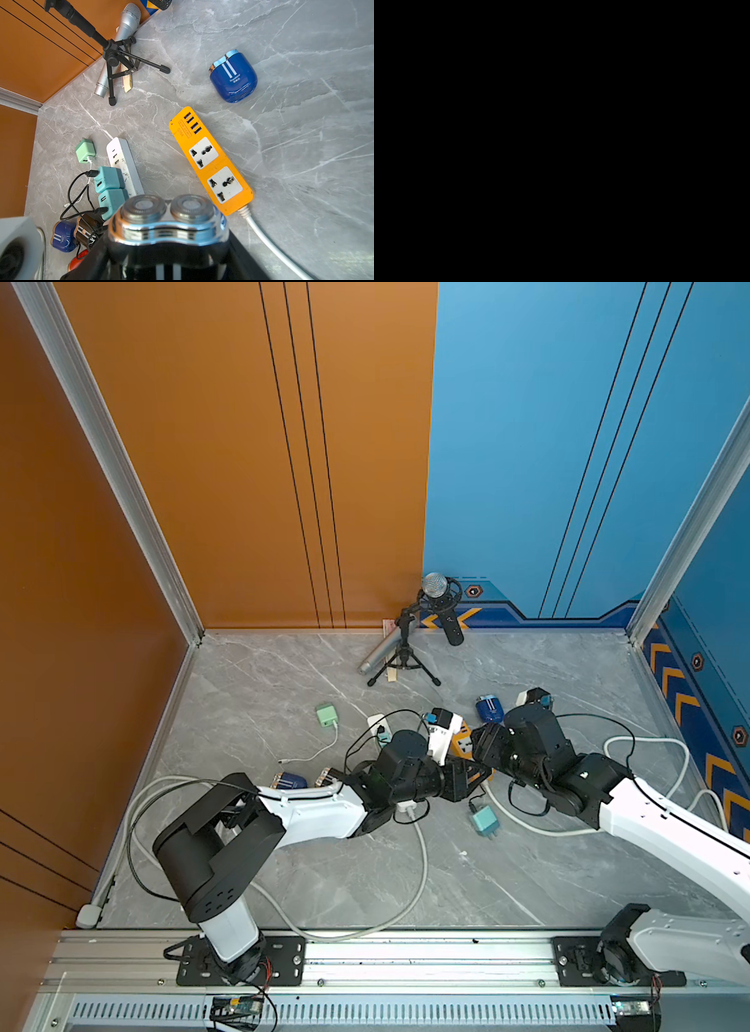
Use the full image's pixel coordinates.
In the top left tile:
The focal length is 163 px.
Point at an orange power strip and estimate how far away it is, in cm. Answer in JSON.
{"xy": [212, 161], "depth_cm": 22.7}
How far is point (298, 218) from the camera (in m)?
0.191
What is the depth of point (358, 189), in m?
0.172
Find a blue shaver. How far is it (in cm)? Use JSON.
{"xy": [233, 75], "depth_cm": 23.6}
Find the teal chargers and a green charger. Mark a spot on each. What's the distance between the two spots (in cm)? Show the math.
Teal chargers: at (109, 179), depth ≈ 28.2 cm
Green charger: at (85, 151), depth ≈ 40.0 cm
Difference across the image ≈ 10.9 cm
Depth difference = 40.0 - 28.2 = 11.8 cm
Total distance = √(difference across the image² + depth difference²) = √(10.9² + 11.8²) = 16.1 cm
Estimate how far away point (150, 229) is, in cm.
6.3
